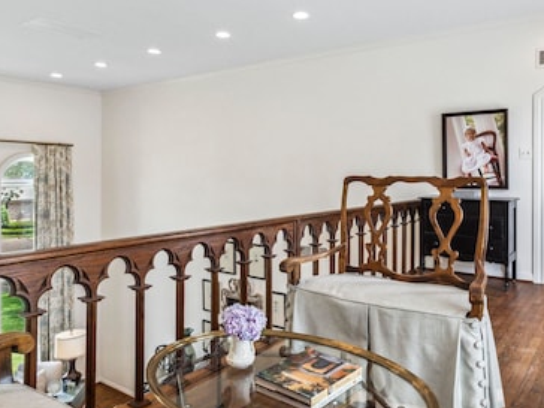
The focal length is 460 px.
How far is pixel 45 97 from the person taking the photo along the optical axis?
744cm

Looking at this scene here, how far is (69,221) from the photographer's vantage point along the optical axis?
774cm

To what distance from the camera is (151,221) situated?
25.2ft

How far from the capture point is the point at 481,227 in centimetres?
199

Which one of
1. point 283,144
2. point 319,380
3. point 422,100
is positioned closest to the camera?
point 319,380

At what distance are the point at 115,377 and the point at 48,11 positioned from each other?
5.87 metres

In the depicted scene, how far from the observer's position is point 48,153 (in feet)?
24.4

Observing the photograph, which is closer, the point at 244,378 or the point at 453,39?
the point at 244,378

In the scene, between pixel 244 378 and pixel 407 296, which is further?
pixel 407 296

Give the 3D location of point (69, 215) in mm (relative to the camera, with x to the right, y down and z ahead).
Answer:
(-3268, 178, 7739)

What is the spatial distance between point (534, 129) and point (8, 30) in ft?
17.4

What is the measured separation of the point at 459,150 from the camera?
15.0ft

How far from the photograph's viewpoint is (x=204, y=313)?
684 centimetres

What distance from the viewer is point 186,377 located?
1629mm

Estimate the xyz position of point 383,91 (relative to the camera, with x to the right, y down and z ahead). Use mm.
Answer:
(1288, -1293, 5132)

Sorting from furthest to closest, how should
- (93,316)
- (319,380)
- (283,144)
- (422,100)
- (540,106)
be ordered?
(283,144) → (422,100) → (540,106) → (93,316) → (319,380)

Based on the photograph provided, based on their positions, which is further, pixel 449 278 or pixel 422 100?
pixel 422 100

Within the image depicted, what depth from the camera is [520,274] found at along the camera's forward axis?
435 cm

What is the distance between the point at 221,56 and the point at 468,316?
193 inches

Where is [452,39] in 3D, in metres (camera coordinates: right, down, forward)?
(1.89, -1.73, 4.61)

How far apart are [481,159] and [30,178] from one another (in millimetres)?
6487

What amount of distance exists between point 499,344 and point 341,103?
11.3 ft

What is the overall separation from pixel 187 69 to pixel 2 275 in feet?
18.4
